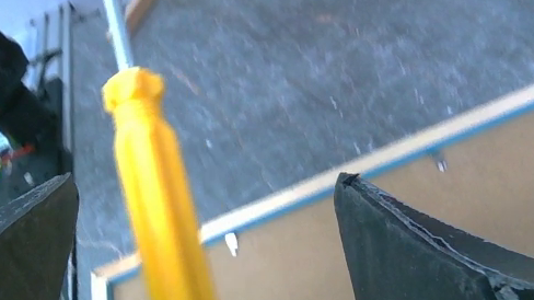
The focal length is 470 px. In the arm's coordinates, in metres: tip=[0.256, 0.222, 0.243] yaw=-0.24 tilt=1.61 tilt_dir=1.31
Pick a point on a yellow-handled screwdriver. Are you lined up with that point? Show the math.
Yellow-handled screwdriver: pixel (149, 162)
Going straight down, the gripper lands at: (204, 185)
Error right in the image ~ -0.003 m
Error up in the image ~ -0.014 m (measured in the arm's xy plane; from this camera angle, the point appears above the landing spot)
Image right, in the arm's axes = (cos(yaw), sin(yaw)) = (cos(-0.24), sin(-0.24)) = (0.971, -0.238)
Image up, in the arm's axes = (-sin(yaw), cos(yaw)) = (0.238, 0.971)
Move = error right * image right + error up * image up = -0.003 * (0.971, -0.238) + (-0.014) * (0.238, 0.971) = (-0.006, -0.013) m
Target = tip + move = (0.256, 0.222) + (-0.006, -0.013) = (0.250, 0.209) m
Distance to move = sqrt((-0.006)**2 + (-0.013)**2) = 0.014 m
Lined up (within 0.02 m)? 0.014 < 0.02, so yes
